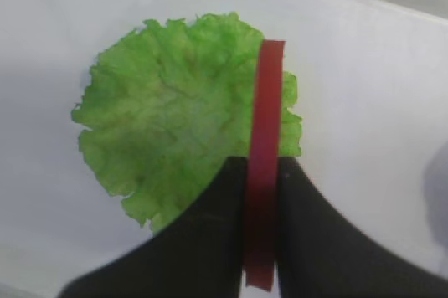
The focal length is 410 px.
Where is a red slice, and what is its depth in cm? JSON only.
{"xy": [261, 192], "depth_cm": 10.4}
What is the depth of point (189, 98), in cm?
22.7
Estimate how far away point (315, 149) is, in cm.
23.9
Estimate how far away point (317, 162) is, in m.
0.240
